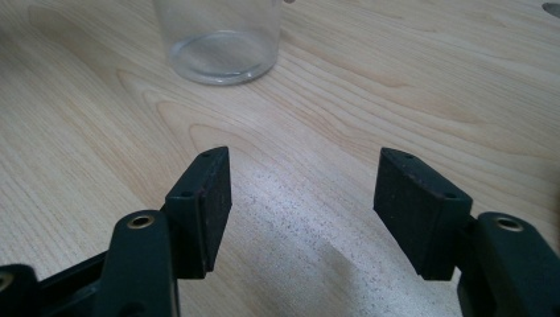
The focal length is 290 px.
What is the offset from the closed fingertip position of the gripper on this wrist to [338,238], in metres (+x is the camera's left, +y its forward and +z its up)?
(-0.017, 0.013, -0.028)

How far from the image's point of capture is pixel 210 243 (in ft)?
0.247

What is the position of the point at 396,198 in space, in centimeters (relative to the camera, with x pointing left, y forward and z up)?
(-3.6, 8.7, -1.2)

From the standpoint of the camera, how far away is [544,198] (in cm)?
14.7

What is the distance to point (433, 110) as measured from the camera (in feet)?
0.610

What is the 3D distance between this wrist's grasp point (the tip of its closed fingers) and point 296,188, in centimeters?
2.9

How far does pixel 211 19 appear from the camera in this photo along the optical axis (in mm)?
156

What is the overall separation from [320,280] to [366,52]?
0.594ft

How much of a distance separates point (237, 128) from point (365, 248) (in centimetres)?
9.2

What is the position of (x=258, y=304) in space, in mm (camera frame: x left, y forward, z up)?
(8, 106, -54)

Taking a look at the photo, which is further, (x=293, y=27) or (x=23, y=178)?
(x=293, y=27)

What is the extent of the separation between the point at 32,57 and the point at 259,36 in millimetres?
156

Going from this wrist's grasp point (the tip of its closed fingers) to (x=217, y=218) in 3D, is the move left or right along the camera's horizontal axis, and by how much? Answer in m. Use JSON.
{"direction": "left", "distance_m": 0.027}

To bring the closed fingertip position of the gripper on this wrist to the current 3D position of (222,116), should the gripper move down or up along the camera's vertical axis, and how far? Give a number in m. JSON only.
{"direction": "up", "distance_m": 0.031}

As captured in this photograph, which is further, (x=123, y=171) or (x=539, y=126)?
(x=539, y=126)

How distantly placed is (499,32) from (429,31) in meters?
0.070

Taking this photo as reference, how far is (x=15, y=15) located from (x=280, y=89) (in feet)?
0.728

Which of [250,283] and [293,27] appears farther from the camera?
[293,27]

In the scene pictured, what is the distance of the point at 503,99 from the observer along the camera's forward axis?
19.8cm

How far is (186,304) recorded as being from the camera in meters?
0.104

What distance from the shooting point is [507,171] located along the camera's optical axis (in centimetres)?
15.7

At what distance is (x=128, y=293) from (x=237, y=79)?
15.9 centimetres

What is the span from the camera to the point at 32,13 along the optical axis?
229mm

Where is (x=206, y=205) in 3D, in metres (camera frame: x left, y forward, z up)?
(0.018, 0.071, -0.012)

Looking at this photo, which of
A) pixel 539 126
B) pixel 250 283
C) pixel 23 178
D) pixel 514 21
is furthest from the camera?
pixel 514 21

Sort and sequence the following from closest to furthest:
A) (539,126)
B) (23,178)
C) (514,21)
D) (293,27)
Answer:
(23,178) < (539,126) < (293,27) < (514,21)

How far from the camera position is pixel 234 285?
0.110 metres
